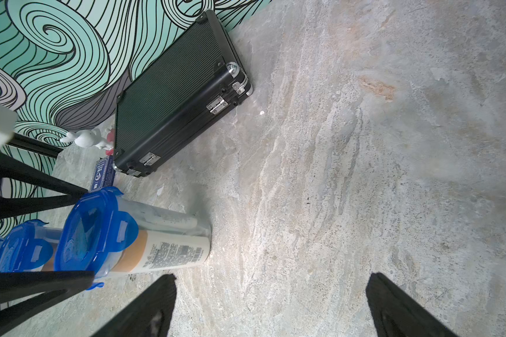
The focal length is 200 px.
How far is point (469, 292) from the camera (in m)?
0.17
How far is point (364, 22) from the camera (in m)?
0.30
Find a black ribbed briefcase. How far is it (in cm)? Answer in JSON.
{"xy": [193, 84], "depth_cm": 34.2}
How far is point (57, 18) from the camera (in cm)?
40.0
